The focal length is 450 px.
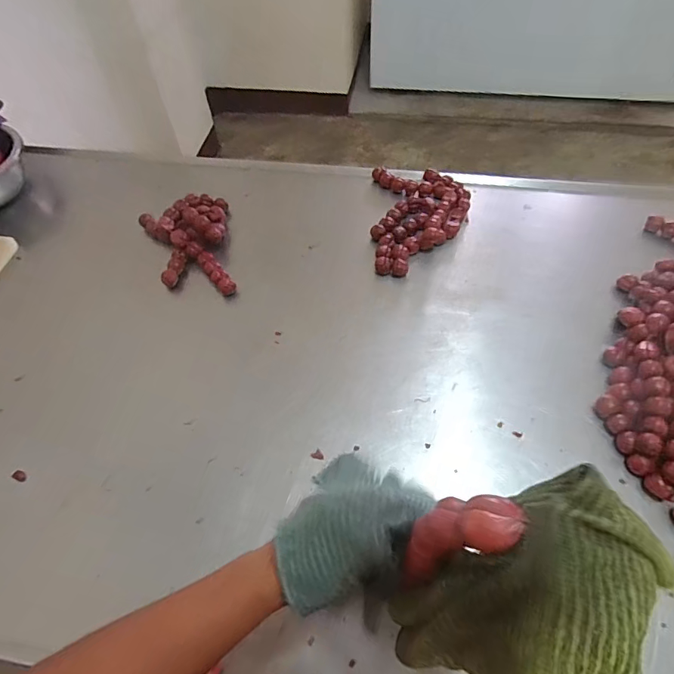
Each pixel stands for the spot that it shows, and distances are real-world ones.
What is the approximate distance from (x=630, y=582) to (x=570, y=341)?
2.084 ft

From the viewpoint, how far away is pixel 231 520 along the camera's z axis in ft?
2.210

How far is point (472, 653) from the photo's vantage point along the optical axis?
0.323m

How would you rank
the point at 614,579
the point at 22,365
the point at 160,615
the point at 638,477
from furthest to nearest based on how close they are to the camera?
1. the point at 22,365
2. the point at 638,477
3. the point at 160,615
4. the point at 614,579

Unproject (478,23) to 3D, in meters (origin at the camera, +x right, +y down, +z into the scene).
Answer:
(0.748, -1.657, 2.357)

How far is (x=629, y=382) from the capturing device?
744mm

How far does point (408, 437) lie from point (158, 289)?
580 millimetres

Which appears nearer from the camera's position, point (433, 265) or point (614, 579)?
point (614, 579)

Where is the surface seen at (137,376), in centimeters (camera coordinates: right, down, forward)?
(-40.1, 8.0, 90.0)

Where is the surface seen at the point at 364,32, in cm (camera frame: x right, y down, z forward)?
(15.2, -168.0, 246.7)

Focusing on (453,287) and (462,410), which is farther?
(453,287)

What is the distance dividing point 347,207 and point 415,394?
1.667 ft

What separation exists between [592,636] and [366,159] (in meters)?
2.440

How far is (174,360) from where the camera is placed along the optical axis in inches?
36.44

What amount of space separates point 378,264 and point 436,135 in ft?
6.451

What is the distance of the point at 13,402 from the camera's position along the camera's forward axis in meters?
0.800

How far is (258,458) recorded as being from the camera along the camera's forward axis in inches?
28.64

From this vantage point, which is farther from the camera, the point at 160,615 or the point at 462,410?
the point at 462,410

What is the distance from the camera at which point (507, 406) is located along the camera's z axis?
0.764m

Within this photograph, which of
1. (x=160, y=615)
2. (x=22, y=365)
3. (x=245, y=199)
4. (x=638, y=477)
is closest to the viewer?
(x=160, y=615)

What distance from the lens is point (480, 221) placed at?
39.91 inches

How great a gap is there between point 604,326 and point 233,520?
0.748 metres

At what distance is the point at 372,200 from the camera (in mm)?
1081
